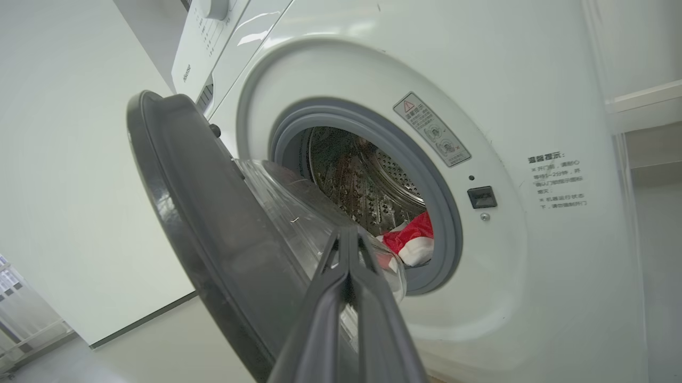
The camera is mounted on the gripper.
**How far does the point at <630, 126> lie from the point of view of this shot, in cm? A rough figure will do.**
15

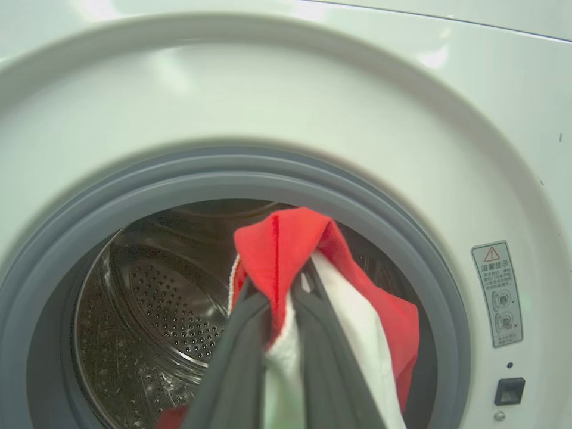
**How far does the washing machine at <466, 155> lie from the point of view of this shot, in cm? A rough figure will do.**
18

